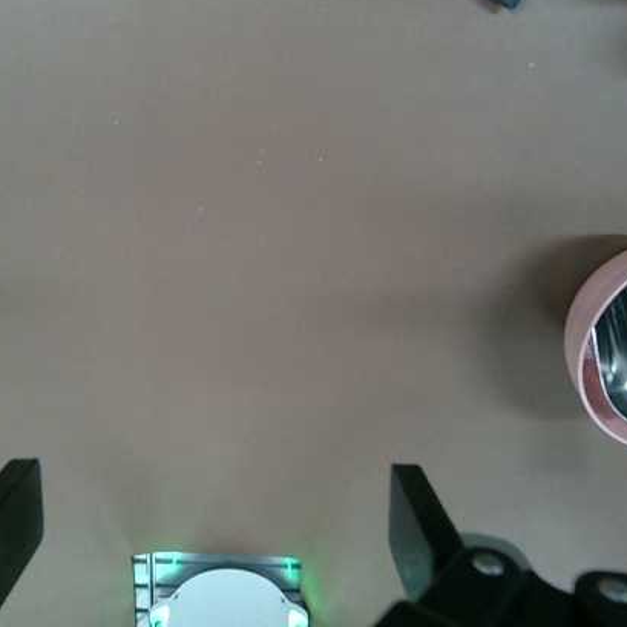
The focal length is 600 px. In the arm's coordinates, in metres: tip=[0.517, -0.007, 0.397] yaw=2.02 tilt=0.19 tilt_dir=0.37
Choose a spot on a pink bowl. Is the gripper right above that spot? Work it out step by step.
Pink bowl: at (595, 304)
Going straight down, the gripper lands at: (249, 196)
Error right in the image ≈ 0.285 m
Error up in the image ≈ -0.077 m
Image right, in the arm's axes = (cos(yaw), sin(yaw)) = (cos(2.02), sin(2.02)) = (-0.434, 0.901)
Image up, in the arm's axes = (-sin(yaw), cos(yaw)) = (-0.901, -0.434)
Move = error right * image right + error up * image up = 0.285 * (-0.434, 0.901) + (-0.077) * (-0.901, -0.434) = (-0.054, 0.290) m
Goal = tip + move = (0.517, -0.007) + (-0.054, 0.290) = (0.463, 0.283) m
Distance to move = sqrt((-0.054)^2 + 0.290^2) = 0.295 m
Lined up (within 0.02 m)? 0.295 >= 0.02, so no
